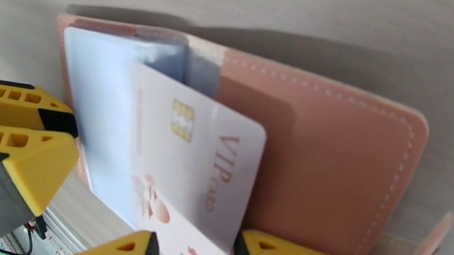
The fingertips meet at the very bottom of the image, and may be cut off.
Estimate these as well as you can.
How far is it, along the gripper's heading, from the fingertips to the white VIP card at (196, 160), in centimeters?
1.2 centimeters

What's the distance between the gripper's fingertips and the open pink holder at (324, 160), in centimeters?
4.7 centimeters

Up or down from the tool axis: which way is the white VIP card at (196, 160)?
up

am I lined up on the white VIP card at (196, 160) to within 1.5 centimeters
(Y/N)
N

